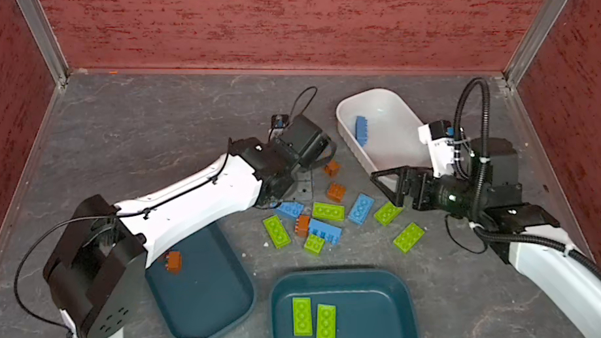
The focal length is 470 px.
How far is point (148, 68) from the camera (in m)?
1.277
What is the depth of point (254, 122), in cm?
114.2
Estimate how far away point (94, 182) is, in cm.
103.2
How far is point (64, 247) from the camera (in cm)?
49.6
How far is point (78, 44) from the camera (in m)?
1.218
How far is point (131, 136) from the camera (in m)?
1.116
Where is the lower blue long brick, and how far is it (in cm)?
(328, 233), 93.0 cm
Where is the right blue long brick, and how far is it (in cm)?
(363, 204), 99.7 cm
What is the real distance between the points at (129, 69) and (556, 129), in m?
1.083
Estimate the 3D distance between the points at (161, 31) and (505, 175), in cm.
84.8
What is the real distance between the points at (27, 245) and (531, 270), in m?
0.874
